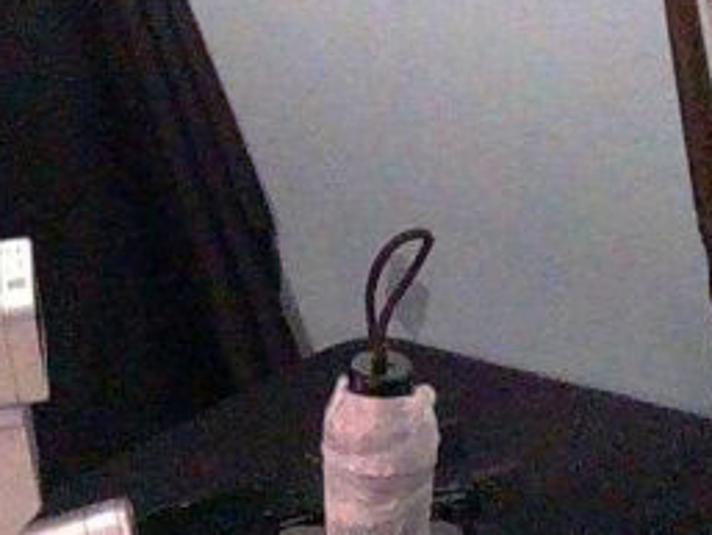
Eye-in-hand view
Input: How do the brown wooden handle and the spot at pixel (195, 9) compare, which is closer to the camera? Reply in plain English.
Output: This image doesn't seem to have a brown wooden handle in it.
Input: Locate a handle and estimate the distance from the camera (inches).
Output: (375, 516), 5 inches
